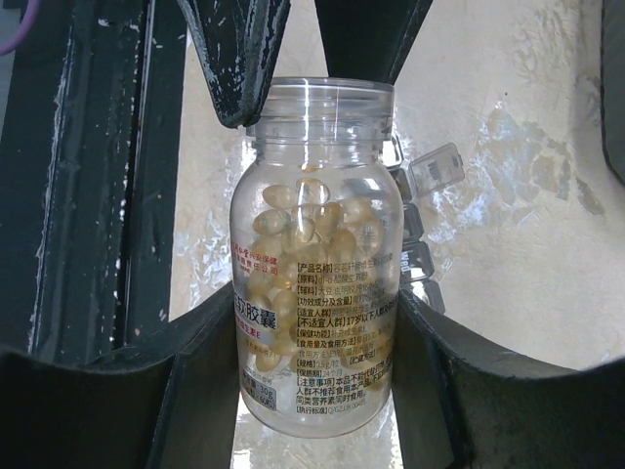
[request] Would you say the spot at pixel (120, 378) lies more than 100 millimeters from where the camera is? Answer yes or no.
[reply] no
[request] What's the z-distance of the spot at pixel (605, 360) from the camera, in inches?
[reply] about 10.8 inches
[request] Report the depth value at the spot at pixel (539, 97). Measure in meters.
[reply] about 0.313 meters
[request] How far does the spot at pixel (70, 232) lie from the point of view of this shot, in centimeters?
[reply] about 30.6 centimeters
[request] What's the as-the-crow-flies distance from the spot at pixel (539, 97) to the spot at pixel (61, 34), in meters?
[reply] about 0.417 meters
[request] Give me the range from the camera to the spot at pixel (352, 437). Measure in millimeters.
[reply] about 273 millimeters
